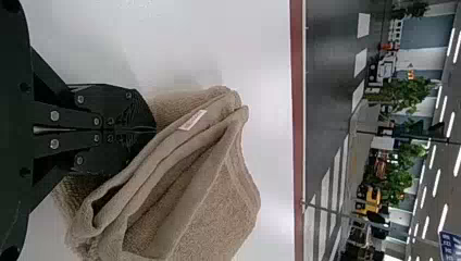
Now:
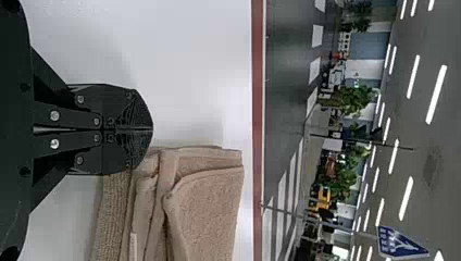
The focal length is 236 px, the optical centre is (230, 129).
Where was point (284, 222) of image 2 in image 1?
[327, 223]
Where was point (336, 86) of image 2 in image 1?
[386, 79]
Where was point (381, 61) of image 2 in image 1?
[442, 49]
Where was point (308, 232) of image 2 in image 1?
[354, 236]
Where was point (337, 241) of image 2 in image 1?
[389, 250]
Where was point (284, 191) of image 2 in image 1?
[327, 191]
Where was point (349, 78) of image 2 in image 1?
[402, 70]
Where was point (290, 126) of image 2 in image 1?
[334, 122]
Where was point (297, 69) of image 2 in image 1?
[340, 62]
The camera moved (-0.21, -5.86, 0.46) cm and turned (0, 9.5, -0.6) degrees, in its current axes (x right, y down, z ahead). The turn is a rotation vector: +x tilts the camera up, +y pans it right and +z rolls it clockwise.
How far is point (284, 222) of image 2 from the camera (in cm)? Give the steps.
Match in image 1: (327, 223)
Lens distortion: small
With the camera's turn undone = (327, 223) rotated by (0, -9.5, 0.6) degrees = (283, 219)
Parallax in y = 219 - 222 = -3 px, too small to triangulate
Estimated depth ≈ 554.4 cm
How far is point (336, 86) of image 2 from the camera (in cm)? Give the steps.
Match in image 1: (386, 79)
Lens distortion: small
With the camera's turn undone = (386, 79) rotated by (0, -9.5, 0.6) degrees = (335, 85)
Parallax in x = 335 - 336 = -1 px, too small to triangulate
Estimated depth ≈ 895.3 cm
